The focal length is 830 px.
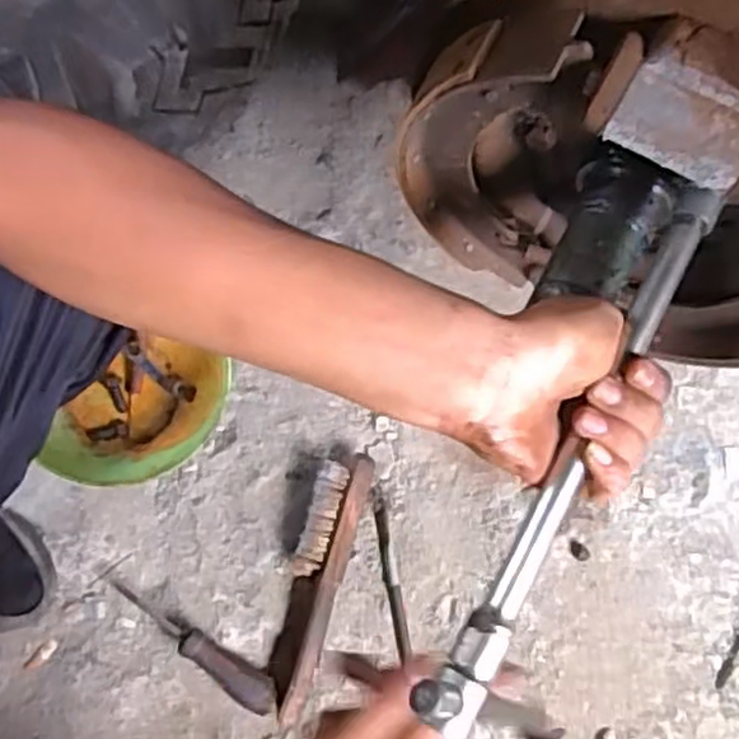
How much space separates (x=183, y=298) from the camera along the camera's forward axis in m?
0.361

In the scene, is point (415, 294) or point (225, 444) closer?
point (415, 294)

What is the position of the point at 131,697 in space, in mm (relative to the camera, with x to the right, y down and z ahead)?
(-205, 283, 718)

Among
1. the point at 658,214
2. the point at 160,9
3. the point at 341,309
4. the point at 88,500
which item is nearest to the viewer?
the point at 341,309

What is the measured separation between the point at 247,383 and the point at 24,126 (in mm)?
471

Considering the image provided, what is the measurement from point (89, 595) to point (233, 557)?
0.422ft

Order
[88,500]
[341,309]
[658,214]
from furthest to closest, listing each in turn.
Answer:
[88,500]
[658,214]
[341,309]

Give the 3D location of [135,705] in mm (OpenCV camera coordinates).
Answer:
(-202, 289, 717)

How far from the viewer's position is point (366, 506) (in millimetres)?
789

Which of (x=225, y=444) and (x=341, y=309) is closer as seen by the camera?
(x=341, y=309)

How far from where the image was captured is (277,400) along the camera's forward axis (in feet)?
2.652

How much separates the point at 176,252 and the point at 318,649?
0.485m

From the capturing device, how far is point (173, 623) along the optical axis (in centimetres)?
73.5

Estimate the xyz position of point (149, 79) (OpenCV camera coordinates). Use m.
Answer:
(-0.174, -0.230, 0.653)

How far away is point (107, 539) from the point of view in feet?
2.439

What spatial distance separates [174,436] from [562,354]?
0.496m

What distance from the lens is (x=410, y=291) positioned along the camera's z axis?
0.361m

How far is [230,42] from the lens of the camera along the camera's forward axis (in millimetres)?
697

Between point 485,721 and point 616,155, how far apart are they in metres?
0.525

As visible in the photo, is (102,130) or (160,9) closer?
(102,130)

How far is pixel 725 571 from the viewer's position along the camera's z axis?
806mm

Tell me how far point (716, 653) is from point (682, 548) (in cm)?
9.7

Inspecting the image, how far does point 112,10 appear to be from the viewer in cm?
63.9
